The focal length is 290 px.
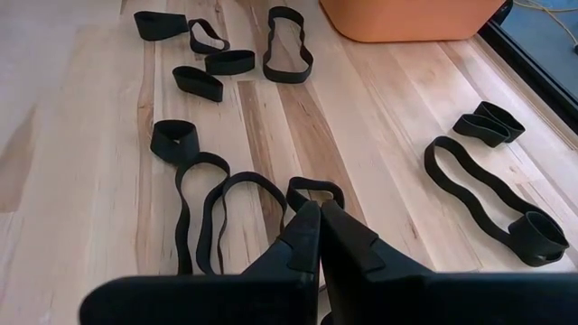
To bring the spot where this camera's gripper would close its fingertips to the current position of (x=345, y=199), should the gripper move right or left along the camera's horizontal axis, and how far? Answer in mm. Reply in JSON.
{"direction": "right", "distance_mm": 36}

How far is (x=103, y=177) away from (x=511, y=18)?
3.179 metres

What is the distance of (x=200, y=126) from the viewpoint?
0.947ft

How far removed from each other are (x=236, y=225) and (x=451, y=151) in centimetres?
23.9

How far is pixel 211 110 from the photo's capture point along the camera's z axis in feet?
0.994

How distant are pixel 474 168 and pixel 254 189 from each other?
22.6 centimetres

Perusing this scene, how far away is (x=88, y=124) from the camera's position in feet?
0.892

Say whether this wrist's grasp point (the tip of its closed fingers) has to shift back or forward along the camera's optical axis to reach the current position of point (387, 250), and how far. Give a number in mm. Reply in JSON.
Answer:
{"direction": "back", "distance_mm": 41}

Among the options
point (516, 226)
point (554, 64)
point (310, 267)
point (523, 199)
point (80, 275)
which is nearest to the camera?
point (310, 267)

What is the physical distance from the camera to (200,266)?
20.4cm

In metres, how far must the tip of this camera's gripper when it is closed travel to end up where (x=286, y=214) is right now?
0.143

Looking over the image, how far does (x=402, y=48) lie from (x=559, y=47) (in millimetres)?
2706

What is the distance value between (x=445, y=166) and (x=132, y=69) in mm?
353

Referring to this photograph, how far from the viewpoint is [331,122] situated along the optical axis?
31.8cm

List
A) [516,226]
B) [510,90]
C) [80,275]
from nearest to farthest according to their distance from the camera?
[80,275] < [516,226] < [510,90]

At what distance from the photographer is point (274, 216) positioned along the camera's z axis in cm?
24.7

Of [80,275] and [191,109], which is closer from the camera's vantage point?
[80,275]

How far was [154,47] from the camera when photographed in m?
0.346

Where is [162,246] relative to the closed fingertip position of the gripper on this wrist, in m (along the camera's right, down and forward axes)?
(-0.110, 0.045, 0.111)

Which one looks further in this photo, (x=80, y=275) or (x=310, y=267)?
(x=80, y=275)

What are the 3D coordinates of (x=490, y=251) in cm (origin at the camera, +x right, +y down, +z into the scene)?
(17.4, 7.9, 25.7)

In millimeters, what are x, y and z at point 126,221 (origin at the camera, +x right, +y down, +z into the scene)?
(-130, 46, 226)

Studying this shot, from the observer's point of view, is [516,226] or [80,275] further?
[516,226]

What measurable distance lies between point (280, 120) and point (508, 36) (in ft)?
1.319

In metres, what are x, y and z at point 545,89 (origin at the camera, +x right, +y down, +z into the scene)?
(0.342, -0.099, 0.397)

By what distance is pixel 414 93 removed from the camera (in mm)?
367

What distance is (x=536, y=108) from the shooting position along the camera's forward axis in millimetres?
384
